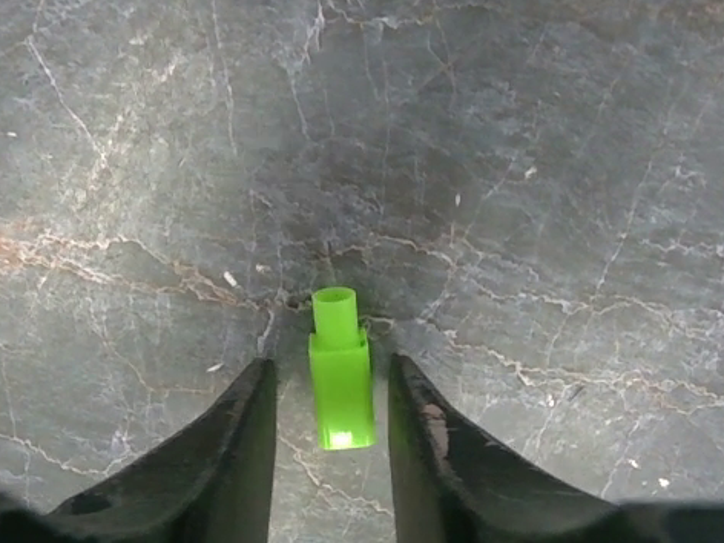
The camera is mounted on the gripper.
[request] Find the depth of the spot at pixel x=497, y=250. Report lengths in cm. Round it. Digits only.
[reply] 14
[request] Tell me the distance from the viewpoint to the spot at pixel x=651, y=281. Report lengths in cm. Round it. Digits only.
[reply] 15
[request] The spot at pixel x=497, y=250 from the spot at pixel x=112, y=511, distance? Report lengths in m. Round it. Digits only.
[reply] 0.10
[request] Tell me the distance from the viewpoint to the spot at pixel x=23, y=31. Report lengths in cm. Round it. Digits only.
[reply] 12
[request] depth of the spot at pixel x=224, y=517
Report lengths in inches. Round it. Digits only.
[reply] 3
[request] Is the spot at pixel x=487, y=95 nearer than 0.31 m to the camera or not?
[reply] yep
